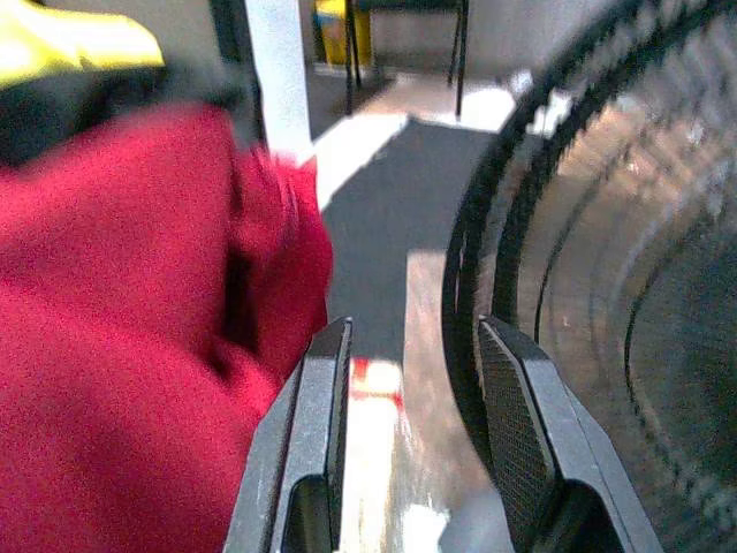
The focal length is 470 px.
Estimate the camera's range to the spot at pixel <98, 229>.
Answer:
0.100 metres
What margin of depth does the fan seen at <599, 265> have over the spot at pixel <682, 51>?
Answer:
0.045 metres
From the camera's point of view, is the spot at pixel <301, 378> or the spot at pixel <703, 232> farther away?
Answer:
The spot at pixel <703, 232>
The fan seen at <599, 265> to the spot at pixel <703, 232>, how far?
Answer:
0.046 metres
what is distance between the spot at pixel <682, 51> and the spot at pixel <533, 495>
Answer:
0.202 metres
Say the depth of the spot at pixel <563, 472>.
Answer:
0.066 metres
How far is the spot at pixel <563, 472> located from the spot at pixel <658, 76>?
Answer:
0.200 metres
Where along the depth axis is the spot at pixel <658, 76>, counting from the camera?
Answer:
0.200 metres
